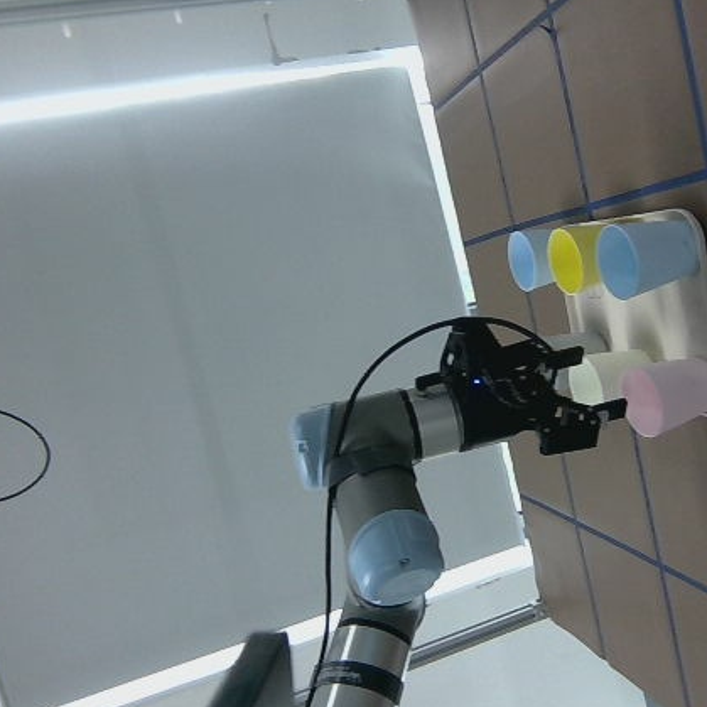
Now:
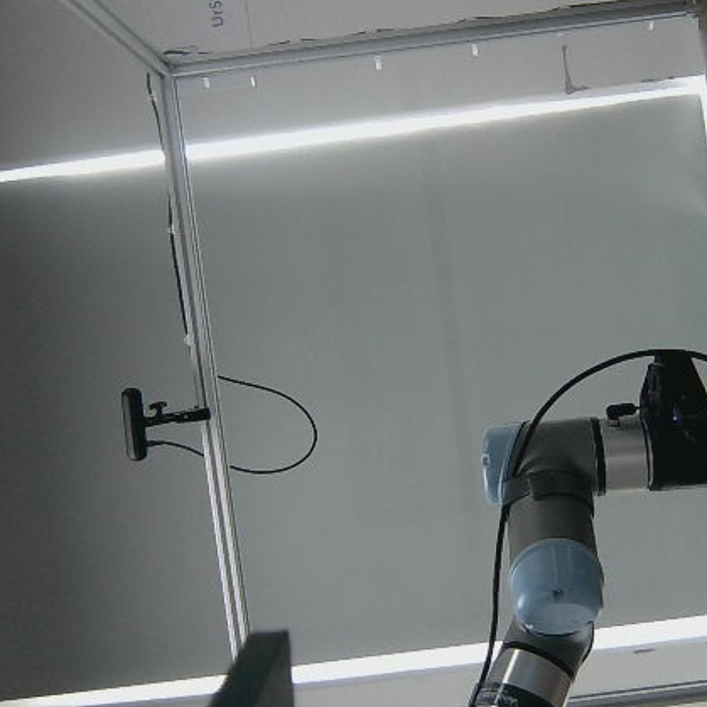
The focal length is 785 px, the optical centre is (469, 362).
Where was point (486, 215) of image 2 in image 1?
[206, 195]
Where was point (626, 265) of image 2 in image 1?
[358, 238]
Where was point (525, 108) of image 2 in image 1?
[234, 81]
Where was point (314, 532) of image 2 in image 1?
[54, 561]
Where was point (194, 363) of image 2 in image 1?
out of view
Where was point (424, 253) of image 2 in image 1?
[141, 241]
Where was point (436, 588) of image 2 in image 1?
[203, 592]
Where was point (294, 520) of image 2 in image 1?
[27, 553]
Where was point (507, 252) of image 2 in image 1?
[233, 233]
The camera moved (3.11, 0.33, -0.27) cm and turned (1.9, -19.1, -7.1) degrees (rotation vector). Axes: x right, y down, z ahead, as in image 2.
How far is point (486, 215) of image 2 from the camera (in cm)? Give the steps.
Match in image 1: (206, 195)
Lens distortion: small
Without the rotation = (206, 195) rotated by (-1.9, 19.1, 7.1) degrees = (497, 216)
Shift in x = 497 - 486 = 11 px
Pixels from centre = 497 - 469 = 28 px
Depth = (focal length * move right - pixels from centre * move ahead) / shift = (785 * 3.11 - 28 * (-0.27)) / 11 = (2441.35 - (-7.56)) / 11 = 2448.91 / 11 = 222.6 cm
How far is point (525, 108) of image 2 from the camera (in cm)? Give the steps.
Match in image 1: (234, 81)
Lens distortion: small
Without the rotation = (234, 81) rotated by (-1.9, 19.1, 7.1) degrees = (536, 109)
Shift in x = 536 - 525 = 11 px
Pixels from centre = 536 - 469 = 67 px
Depth = (focal length * move right - pixels from centre * move ahead) / shift = (785 * 3.11 - 67 * (-0.27)) / 11 = (2441.35 - (-18.09)) / 11 = 2459.44 / 11 = 223.6 cm
